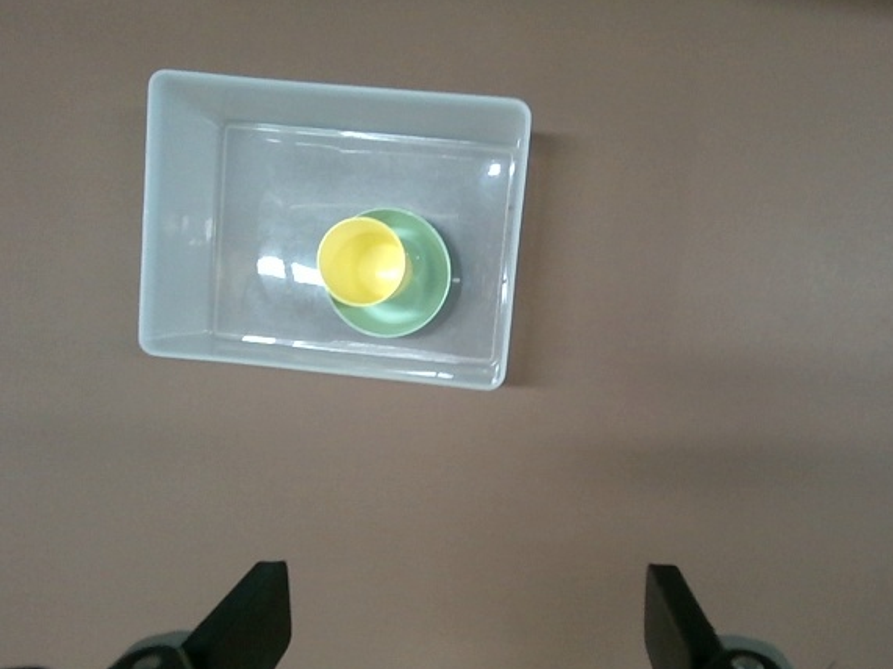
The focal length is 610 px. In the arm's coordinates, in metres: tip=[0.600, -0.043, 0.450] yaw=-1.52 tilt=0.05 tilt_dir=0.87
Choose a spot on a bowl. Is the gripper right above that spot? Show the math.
Bowl: at (427, 291)
Spot straight below the gripper: (511, 408)
Offset right in the picture ≈ -0.077 m
Offset up in the picture ≈ 0.117 m
Picture right, in the arm's axes = (cos(yaw), sin(yaw)) = (cos(-1.52), sin(-1.52)) = (0.051, -0.999)
Picture up, in the arm's axes = (-sin(yaw), cos(yaw)) = (0.999, 0.051)
Move = offset right × picture right + offset up × picture up = -0.077 × (0.051, -0.999) + 0.117 × (0.999, 0.051) = (0.113, 0.083) m
New position = tip + move = (0.600, -0.043) + (0.113, 0.083) = (0.713, 0.040) m
Distance to move = √(0.113² + 0.083²) = 0.140 m
Lined up (within 0.02 m)? 0.140 ≥ 0.02, so no
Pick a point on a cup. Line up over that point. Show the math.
Cup: at (362, 261)
Spot straight below the gripper: (511, 408)
Offset right in the picture ≈ -0.131 m
Offset up in the picture ≈ 0.143 m
Picture right, in the arm's axes = (cos(yaw), sin(yaw)) = (cos(-1.52), sin(-1.52)) = (0.051, -0.999)
Picture up, in the arm's axes = (-sin(yaw), cos(yaw)) = (0.999, 0.051)
Move = offset right × picture right + offset up × picture up = -0.131 × (0.051, -0.999) + 0.143 × (0.999, 0.051) = (0.136, 0.138) m
New position = tip + move = (0.600, -0.043) + (0.136, 0.138) = (0.736, 0.095) m
Distance to move = √(0.136² + 0.138²) = 0.194 m
Lined up to begin with (within 0.02 m)? 0.194 ≥ 0.02, so no
